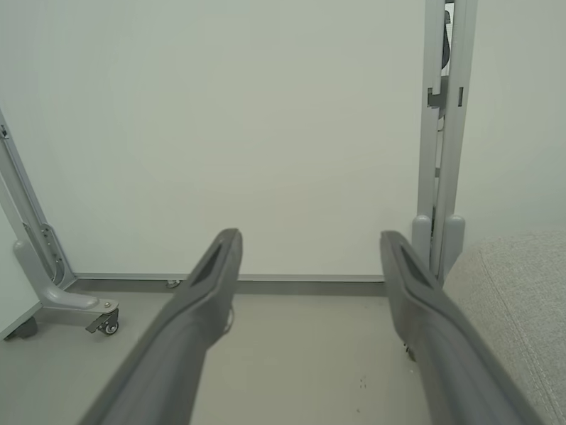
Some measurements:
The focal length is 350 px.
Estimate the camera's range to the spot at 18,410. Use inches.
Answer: approximately 27.9 inches
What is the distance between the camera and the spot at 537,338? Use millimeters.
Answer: approximately 301 millimeters
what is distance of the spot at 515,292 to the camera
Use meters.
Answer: approximately 0.356 meters
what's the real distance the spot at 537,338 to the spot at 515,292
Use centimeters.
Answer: approximately 6.4 centimeters
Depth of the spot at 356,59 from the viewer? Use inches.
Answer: approximately 25.2 inches
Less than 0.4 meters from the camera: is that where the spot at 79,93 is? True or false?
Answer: false
